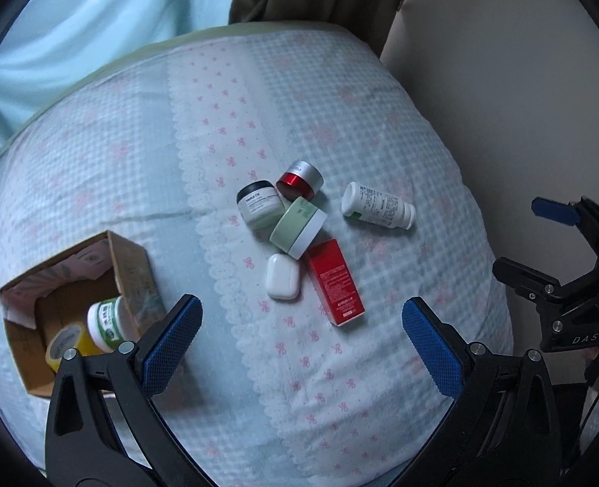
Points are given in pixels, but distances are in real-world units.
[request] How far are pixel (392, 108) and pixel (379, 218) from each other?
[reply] 27.0 centimeters
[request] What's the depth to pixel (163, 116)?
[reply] 31.6 centimeters
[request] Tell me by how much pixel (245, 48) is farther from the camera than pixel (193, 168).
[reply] 6.1 centimeters
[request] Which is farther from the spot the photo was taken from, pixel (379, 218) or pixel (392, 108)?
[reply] Pixel (392, 108)
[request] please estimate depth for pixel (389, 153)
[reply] 36.6 centimeters
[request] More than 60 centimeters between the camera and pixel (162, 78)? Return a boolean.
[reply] False
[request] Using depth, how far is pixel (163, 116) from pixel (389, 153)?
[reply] 39.7 centimeters
